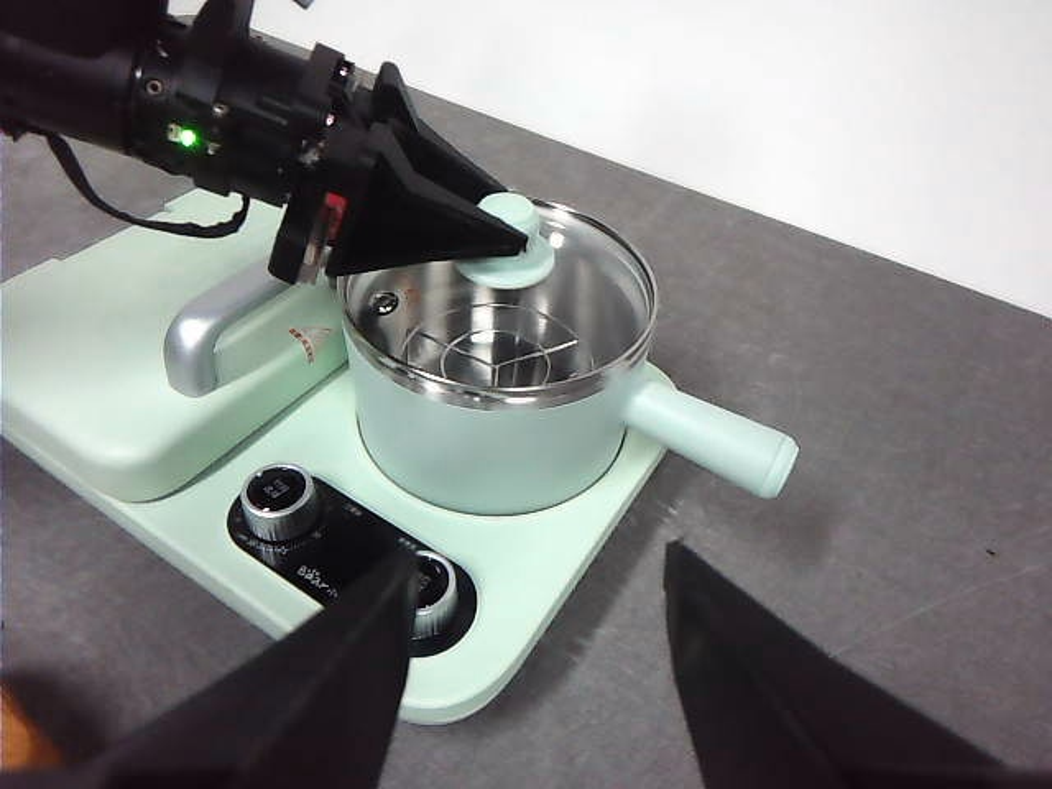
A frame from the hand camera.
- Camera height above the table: 36.6 cm
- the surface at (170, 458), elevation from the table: 7.7 cm
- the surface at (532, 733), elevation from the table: 0.0 cm
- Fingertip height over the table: 25.8 cm
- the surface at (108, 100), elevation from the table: 23.9 cm
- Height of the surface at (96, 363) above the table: 8.8 cm
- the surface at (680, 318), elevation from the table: 0.0 cm
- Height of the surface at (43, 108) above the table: 23.5 cm
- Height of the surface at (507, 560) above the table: 5.5 cm
